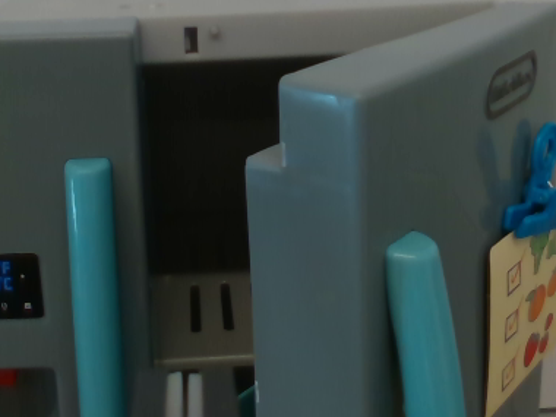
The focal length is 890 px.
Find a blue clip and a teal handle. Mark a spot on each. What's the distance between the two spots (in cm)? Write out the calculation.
Blue clip: pixel (545, 211), depth ≈ 33.6 cm
Teal handle: pixel (419, 302), depth ≈ 26.0 cm
Difference in the image plane ≈ 6.9 cm
Depth difference = 33.6 − 26.0 = 7.6 cm
Total distance = √(difference in the image plane² + depth difference²) = √(6.9² + 7.6²) = 10.3 cm
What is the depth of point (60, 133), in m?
0.335
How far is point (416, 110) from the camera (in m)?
0.266
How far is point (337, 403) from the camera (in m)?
0.271
